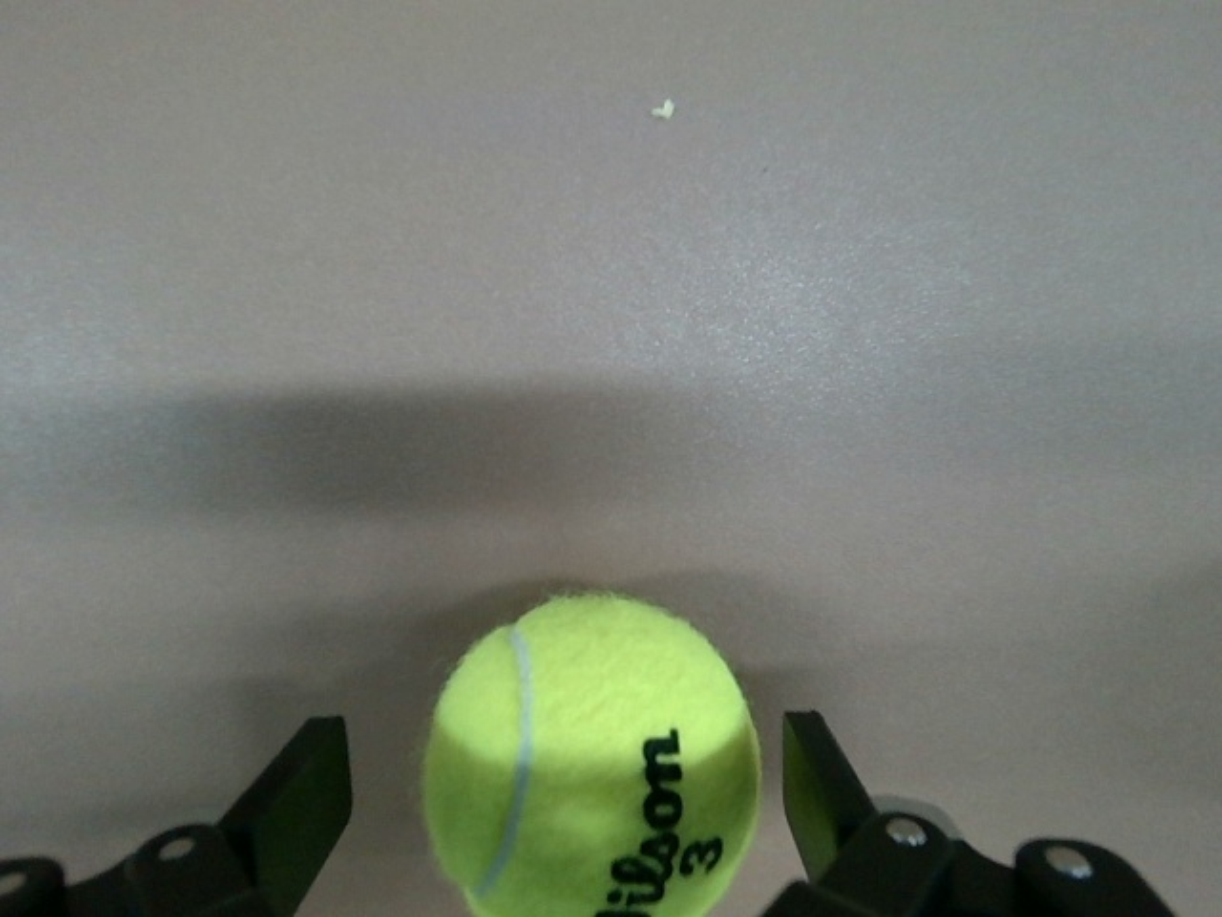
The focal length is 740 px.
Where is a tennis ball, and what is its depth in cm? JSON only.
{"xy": [592, 753], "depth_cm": 12.2}
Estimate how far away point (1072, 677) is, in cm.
18.3
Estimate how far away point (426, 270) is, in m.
0.17
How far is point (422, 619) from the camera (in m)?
0.18
